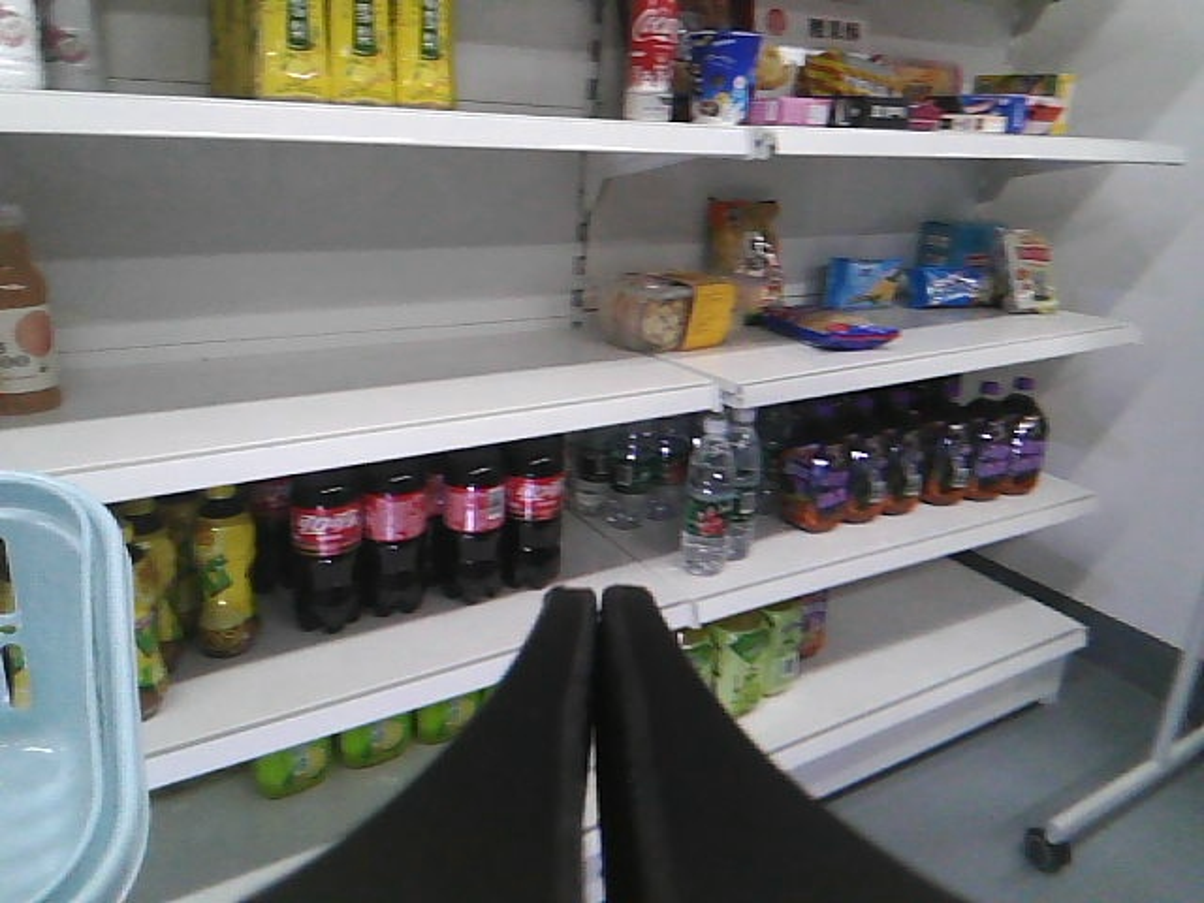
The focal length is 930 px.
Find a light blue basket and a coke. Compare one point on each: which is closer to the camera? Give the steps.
Light blue basket: pixel (72, 779), depth ≈ 34.7 cm
Coke: pixel (324, 512), depth ≈ 104.5 cm
Depths: 34.7 < 104.5
Closer to the camera: light blue basket
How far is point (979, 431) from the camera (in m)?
1.549
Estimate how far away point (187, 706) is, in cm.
95.1
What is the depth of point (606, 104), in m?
1.314
